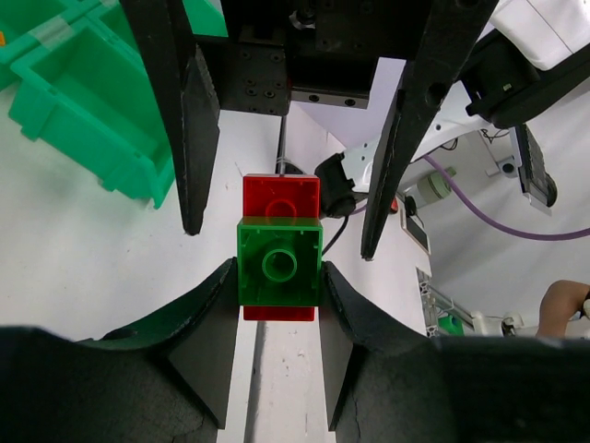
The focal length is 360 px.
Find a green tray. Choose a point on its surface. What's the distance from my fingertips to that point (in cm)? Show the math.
Where the fingertips would meet: pixel (279, 266), depth ≈ 14.9 cm
Green tray: pixel (75, 111), depth ≈ 33.4 cm
Ahead = object depth − fingertip depth = 33.4 − 14.9 = 18.5 cm
Right of the fingertips ≈ -19.9 cm
Down from the fingertips ≈ -12.3 cm
Total distance = √(ahead² + right² + down²) = √(18.5² + (-19.9)² + (-12.3)²) = 29.8 cm
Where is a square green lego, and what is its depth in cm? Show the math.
Location: (279, 248)
Opposite edges: (280, 218), (280, 305)
Size in the image = 305 − 218 = 87 px
Physical size ≈ 3.3 cm
Distance from the camera = focal length × physical size / size in the image = 360 × 3.3 / 87 = 13.7 cm
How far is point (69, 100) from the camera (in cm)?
33.3
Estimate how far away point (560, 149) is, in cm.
104.2
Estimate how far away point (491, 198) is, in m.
1.180
